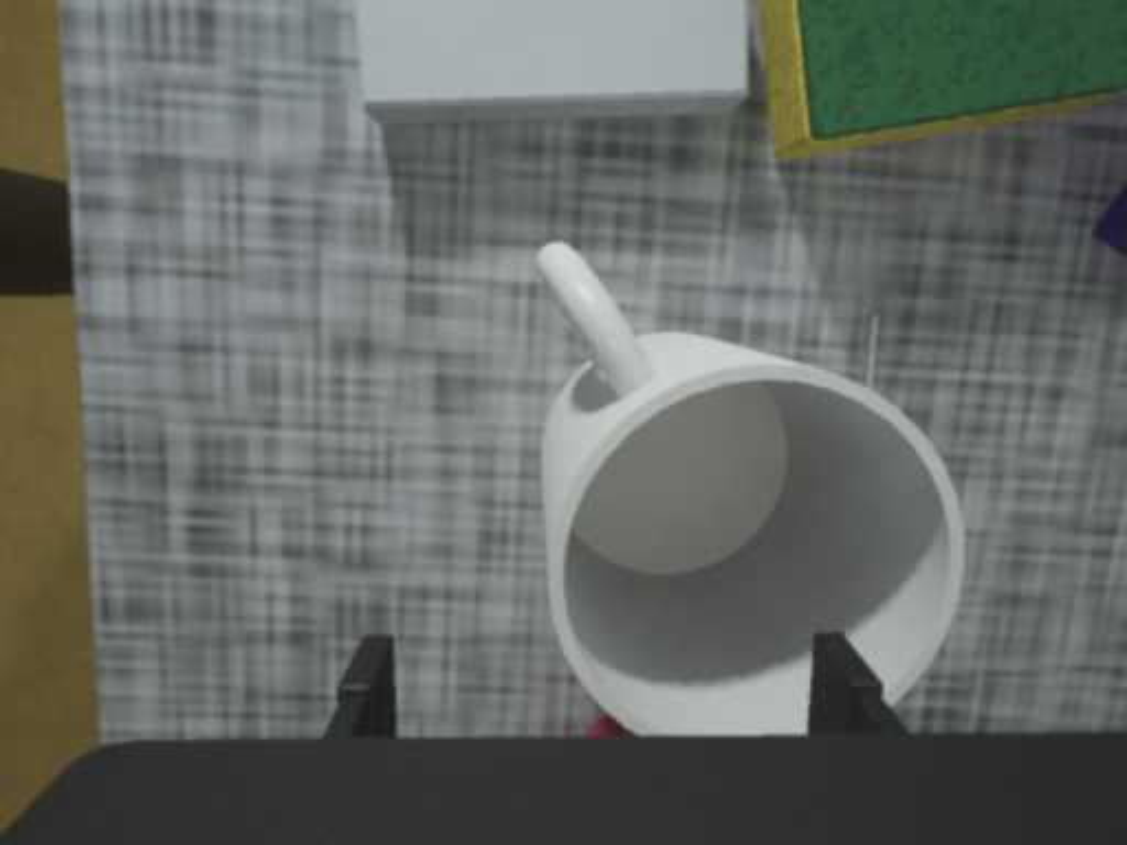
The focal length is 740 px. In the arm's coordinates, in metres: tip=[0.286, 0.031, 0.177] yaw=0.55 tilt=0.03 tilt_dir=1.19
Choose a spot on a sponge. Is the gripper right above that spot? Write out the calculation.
Sponge: at (932, 67)
Spot straight below the gripper: (570, 505)
Offset right in the picture: about 0.094 m
Offset up in the picture: about 0.130 m
Picture right, in the arm's axes = (cos(yaw), sin(yaw)) = (cos(0.55), sin(0.55)) = (0.853, 0.523)
Picture up, in the arm's axes = (-sin(yaw), cos(yaw)) = (-0.523, 0.853)
Move = offset right * picture right + offset up * picture up = 0.094 * (0.853, 0.523) + 0.130 * (-0.523, 0.853) = (0.012, 0.160) m
Target = tip + move = (0.286, 0.031) + (0.012, 0.160) = (0.298, 0.191) m
Distance to move = sqrt(0.012^2 + 0.160^2) = 0.160 m
Lined up (within 0.02 m)? 0.160 >= 0.02, so no
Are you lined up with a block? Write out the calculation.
Block: at (549, 58)
Spot straight below the gripper: (570, 505)
Offset right in the picture: about -0.008 m
Offset up in the picture: about 0.134 m
Picture right, in the arm's axes = (cos(yaw), sin(yaw)) = (cos(0.55), sin(0.55)) = (0.853, 0.523)
Picture up, in the arm's axes = (-sin(yaw), cos(yaw)) = (-0.523, 0.853)
Move = offset right * picture right + offset up * picture up = -0.008 * (0.853, 0.523) + 0.134 * (-0.523, 0.853) = (-0.077, 0.110) m
Target = tip + move = (0.286, 0.031) + (-0.077, 0.110) = (0.209, 0.141) m
Distance to move = sqrt((-0.077)^2 + 0.110^2) = 0.134 m
Lined up (within 0.02 m)? 0.134 >= 0.02, so no
